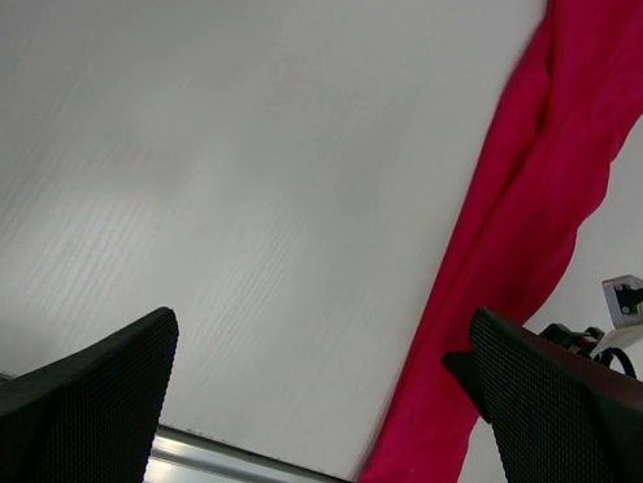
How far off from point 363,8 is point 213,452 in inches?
14.60

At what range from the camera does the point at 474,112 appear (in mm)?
450

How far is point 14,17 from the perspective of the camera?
11.57 inches

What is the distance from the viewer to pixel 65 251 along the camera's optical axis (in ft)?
1.096

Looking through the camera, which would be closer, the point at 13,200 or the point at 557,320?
the point at 13,200

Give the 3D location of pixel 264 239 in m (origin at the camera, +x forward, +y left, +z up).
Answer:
(0.392, 0.043, 0.001)

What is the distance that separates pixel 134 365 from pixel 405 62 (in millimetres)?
357

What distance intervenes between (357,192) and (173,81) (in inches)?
6.43

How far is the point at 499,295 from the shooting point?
504 mm

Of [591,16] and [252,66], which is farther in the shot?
[591,16]

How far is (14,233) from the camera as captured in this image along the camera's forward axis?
31.9 cm

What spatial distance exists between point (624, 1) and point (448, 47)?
0.635ft

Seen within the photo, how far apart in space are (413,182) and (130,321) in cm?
25.2

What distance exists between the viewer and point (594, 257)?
1.885ft

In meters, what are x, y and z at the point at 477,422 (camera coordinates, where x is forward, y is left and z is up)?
(0.555, -0.173, -0.201)

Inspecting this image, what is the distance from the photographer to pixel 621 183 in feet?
1.845

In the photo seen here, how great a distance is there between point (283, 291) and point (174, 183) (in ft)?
0.396

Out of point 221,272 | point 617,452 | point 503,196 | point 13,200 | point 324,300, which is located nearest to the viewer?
point 617,452

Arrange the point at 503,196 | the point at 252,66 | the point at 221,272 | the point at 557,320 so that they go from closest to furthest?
the point at 252,66
the point at 221,272
the point at 503,196
the point at 557,320

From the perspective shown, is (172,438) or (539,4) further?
(539,4)

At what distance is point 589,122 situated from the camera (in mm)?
485

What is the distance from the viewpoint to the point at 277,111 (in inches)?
14.68

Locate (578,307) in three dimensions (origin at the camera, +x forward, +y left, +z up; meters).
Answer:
(0.584, -0.301, -0.077)
